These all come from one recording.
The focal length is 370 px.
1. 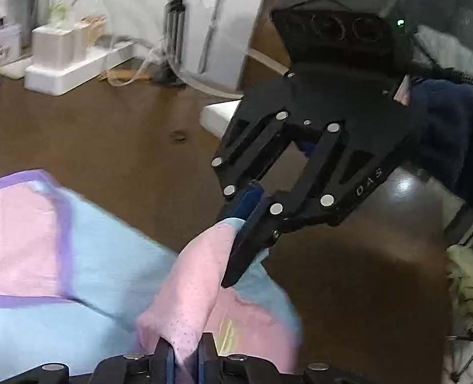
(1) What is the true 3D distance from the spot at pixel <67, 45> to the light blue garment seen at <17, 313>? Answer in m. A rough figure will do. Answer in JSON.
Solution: {"estimate_m": 0.39}
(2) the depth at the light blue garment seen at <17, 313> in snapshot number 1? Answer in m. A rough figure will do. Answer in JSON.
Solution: {"estimate_m": 0.20}
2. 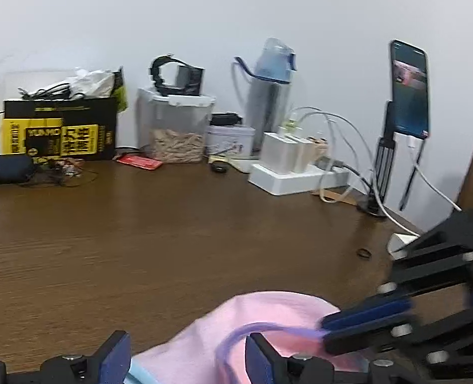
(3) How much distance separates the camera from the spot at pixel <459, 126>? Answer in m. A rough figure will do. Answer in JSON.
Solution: {"estimate_m": 1.20}
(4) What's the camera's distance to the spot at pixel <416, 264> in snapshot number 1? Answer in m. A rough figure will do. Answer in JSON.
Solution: {"estimate_m": 0.36}
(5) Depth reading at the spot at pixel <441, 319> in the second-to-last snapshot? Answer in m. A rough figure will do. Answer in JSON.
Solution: {"estimate_m": 0.30}
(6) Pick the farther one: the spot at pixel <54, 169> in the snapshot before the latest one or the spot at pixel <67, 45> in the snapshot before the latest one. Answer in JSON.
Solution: {"estimate": "spot at pixel <67, 45> in the snapshot before the latest one"}
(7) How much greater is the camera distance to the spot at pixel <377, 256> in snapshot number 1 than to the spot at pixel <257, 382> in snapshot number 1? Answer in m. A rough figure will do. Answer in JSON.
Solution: {"estimate_m": 0.26}
